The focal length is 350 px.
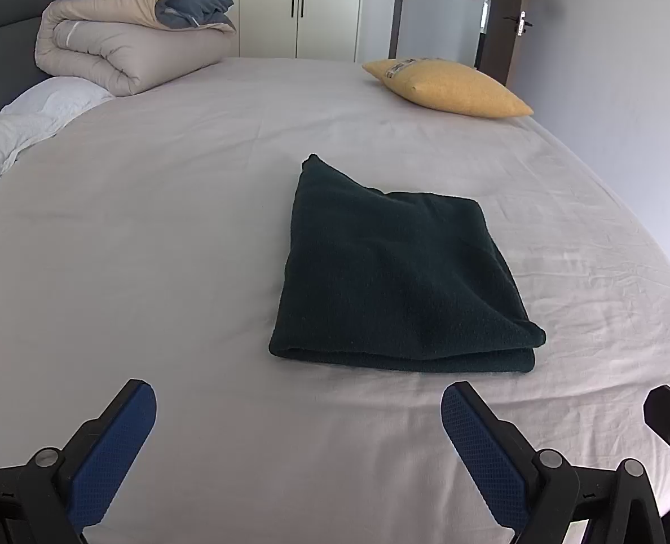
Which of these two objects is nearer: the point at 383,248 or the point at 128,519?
the point at 128,519

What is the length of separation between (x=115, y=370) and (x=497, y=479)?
0.902 feet

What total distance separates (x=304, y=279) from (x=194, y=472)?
189 millimetres

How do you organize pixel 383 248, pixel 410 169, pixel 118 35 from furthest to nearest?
pixel 118 35, pixel 410 169, pixel 383 248

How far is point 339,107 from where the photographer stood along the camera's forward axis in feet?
2.509

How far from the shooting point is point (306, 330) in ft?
0.896

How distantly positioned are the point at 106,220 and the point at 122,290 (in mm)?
150

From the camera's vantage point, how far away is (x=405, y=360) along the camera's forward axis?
0.262 meters

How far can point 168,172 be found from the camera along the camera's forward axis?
476mm

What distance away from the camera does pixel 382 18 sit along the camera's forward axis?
91.80 inches

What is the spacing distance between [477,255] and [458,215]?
7.8 centimetres

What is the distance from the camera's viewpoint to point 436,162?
0.579 meters

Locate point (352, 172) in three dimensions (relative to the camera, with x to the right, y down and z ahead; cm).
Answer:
(2.9, -15.0, 50.9)

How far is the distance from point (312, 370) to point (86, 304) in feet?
0.767

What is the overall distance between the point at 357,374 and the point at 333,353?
0.083 ft

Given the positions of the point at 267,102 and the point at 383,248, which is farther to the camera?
the point at 267,102

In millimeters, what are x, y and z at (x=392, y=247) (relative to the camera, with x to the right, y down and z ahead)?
(59, -26, 355)

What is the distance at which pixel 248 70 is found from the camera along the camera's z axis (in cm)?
108.3

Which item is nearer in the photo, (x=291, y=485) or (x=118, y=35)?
(x=291, y=485)

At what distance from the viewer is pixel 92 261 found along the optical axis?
0.323 m

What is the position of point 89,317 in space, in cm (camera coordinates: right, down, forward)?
(-23.2, 4.2, 26.8)

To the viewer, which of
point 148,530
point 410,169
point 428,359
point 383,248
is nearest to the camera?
point 148,530

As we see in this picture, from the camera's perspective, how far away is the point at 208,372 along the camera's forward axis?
0.811 feet
